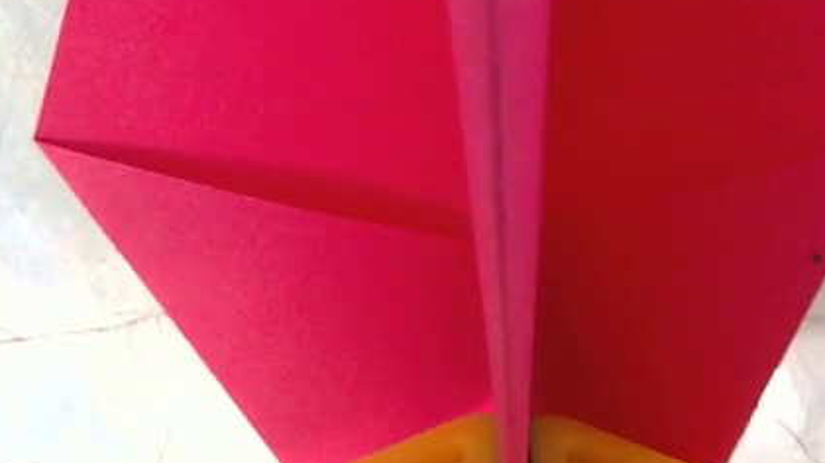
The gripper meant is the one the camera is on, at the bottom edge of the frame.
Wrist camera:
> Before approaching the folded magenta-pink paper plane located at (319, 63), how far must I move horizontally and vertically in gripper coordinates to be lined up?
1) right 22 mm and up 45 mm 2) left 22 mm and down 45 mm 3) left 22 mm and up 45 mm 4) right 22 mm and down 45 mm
3) left 22 mm and up 45 mm
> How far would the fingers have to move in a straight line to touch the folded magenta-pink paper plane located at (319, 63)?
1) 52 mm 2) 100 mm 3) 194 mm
1) 52 mm
